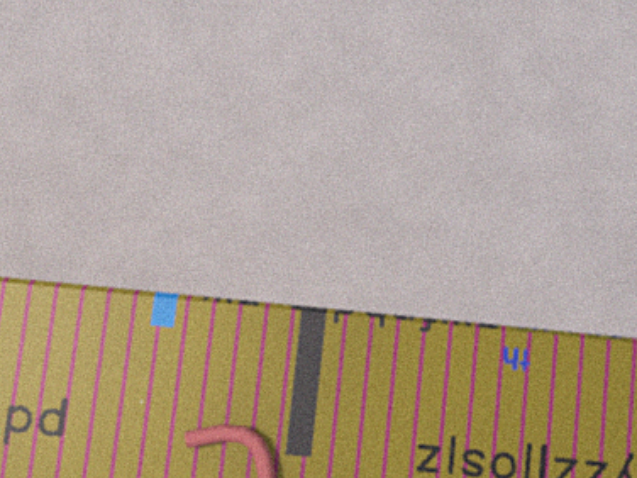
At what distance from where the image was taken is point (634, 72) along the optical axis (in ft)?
3.208

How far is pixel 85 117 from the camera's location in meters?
1.030

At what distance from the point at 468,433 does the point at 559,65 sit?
2.578 feet

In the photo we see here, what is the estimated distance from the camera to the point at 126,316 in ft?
1.001

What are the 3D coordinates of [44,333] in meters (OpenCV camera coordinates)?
(-0.095, 0.033, 0.307)

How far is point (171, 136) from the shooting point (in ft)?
3.336

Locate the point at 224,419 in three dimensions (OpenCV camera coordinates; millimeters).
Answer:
(-32, 62, 297)

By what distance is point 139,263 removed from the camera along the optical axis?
0.998 meters

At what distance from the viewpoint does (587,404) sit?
28.6 centimetres

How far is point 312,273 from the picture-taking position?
97.8 cm

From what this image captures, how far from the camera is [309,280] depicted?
0.978 metres

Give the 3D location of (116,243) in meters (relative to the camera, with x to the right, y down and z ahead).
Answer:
(-0.230, 0.005, 1.004)

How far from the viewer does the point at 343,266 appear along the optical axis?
976 millimetres
